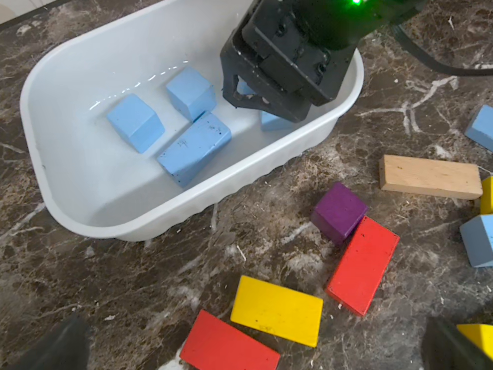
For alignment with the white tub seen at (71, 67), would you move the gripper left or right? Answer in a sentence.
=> I'm going with left.
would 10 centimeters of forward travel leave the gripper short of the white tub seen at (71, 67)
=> yes
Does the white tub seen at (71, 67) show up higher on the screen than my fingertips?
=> Yes.
